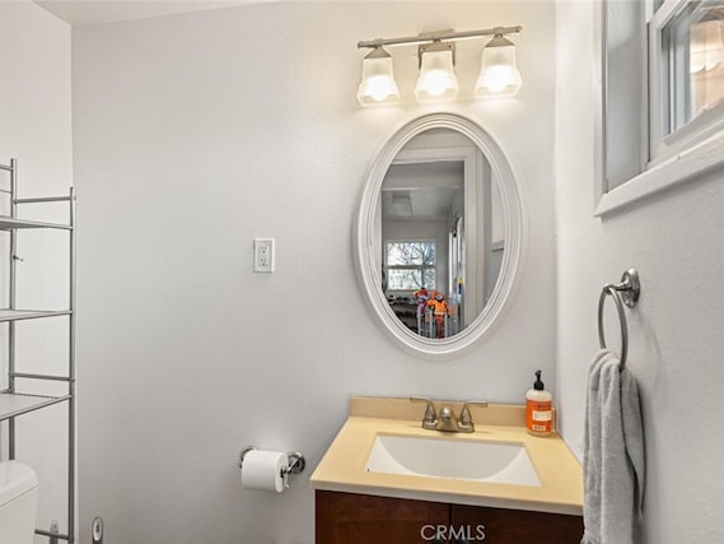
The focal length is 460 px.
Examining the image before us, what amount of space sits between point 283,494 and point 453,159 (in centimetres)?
136

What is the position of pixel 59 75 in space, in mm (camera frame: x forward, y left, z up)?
(1825, 1220, 789)

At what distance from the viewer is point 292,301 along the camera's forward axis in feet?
5.60

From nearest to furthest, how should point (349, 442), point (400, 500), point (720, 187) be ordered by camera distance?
point (720, 187), point (400, 500), point (349, 442)

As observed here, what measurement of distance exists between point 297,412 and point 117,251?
3.18ft

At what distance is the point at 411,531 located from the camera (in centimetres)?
114

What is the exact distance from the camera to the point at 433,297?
1.62m

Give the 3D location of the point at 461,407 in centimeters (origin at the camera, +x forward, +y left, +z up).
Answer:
(157, -33, -45)

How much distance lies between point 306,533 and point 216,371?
2.21 ft

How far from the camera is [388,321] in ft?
5.37

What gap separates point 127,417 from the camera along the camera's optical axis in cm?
184

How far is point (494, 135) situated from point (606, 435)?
107cm

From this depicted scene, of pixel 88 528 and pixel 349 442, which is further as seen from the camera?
pixel 88 528

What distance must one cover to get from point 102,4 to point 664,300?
80.9 inches

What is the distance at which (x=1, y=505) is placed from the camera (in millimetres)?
1296

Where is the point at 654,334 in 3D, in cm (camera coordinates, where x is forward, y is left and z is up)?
(79, -48, -10)

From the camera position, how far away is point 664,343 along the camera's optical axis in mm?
757

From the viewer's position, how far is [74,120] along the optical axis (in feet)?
6.16

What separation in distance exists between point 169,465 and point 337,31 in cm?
177

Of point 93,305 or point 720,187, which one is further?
point 93,305

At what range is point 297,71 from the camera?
67.3 inches

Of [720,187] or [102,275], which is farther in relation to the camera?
[102,275]

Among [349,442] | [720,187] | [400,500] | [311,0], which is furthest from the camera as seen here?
[311,0]
